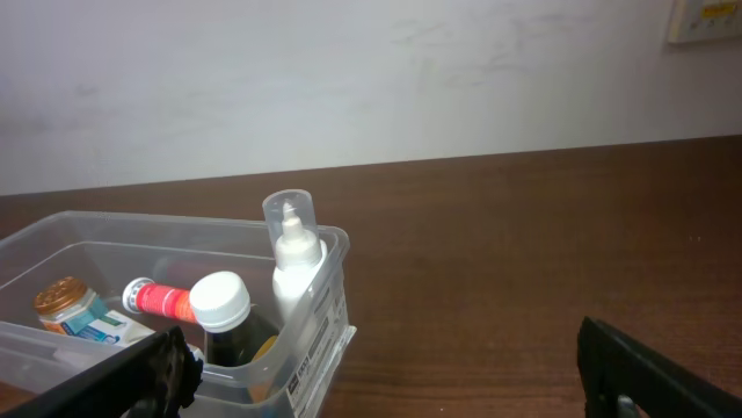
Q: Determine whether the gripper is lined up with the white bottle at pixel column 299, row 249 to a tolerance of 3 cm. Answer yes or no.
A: No
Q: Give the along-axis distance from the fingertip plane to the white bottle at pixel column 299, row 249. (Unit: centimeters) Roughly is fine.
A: Projected onto the approach axis, the distance from the fingertips to the white bottle at pixel column 299, row 249 comes to 12 cm.
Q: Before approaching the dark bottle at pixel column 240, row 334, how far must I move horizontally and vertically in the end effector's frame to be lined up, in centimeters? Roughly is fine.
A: To line the gripper up with the dark bottle at pixel column 240, row 334 in its own frame, it should move 7 cm left and 8 cm down.
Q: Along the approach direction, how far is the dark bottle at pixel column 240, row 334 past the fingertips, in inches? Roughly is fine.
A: The gripper's remaining advance to be level with the dark bottle at pixel column 240, row 334 is 3 in.
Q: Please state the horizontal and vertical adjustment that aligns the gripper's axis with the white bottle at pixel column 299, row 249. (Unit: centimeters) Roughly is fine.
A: Aligning the claw with the white bottle at pixel column 299, row 249 in the gripper's frame takes 4 cm left and 5 cm down.
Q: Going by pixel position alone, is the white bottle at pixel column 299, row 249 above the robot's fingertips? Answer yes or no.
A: Yes.
